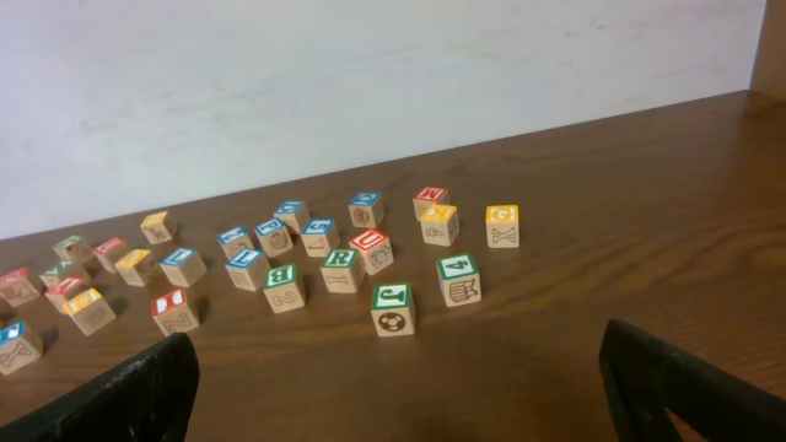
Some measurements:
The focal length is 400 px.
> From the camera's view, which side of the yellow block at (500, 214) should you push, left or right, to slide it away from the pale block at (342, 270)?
left
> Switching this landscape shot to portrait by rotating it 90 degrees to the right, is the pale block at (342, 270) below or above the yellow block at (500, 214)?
above
